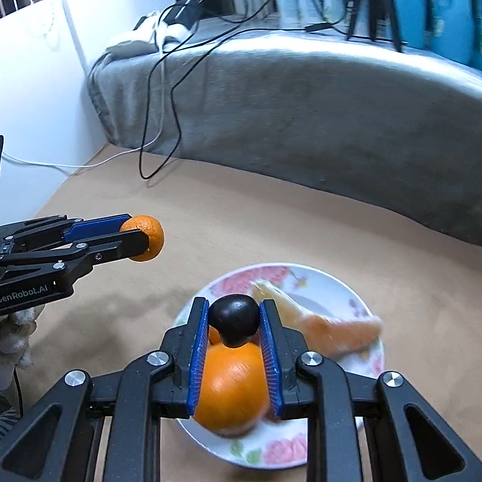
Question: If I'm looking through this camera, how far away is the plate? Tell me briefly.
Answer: The plate lies at roughly 155 mm from the camera.

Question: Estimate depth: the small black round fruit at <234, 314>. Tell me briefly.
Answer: The z-distance from the camera to the small black round fruit at <234, 314> is 110 mm.

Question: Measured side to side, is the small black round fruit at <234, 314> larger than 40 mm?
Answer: nope

